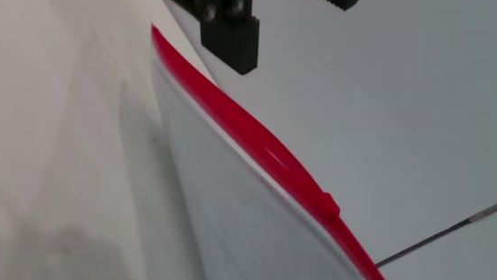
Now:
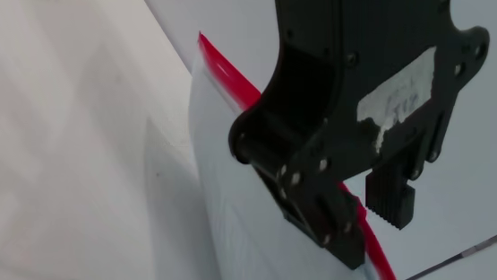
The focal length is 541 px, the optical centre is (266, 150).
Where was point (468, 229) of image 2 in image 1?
[477, 193]
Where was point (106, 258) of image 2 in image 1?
[100, 225]
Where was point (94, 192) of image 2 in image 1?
[87, 157]
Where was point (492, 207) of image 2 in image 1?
out of view
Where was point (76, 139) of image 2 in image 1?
[66, 102]
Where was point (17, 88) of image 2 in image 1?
[2, 47]
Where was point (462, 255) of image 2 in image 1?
[470, 220]
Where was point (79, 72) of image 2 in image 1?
[68, 32]
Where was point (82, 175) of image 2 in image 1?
[74, 139]
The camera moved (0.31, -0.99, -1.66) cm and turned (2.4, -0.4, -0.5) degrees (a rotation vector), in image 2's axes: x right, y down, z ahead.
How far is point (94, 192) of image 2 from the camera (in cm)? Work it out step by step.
Same point in image 1: (87, 157)
Lens distortion: small
Without the rotation = (87, 157) rotated by (-2.4, 0.4, 0.5) degrees = (91, 178)
Shift in y = 178 − 192 = -14 px
Pixels from centre = 178 − 150 = 28 px
Depth = (focal length × move down − pixels from centre × move ahead) ÷ shift = (541 × (-0.99) − 28 × (-1.66)) ÷ (-14) = (-535.59 − (-46.48)) ÷ (-14) = -489.11 ÷ (-14) = 34.9 cm
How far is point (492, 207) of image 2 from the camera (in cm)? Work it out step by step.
Same point in image 1: out of view, so can't triangulate
Depth ≈ 38.6 cm
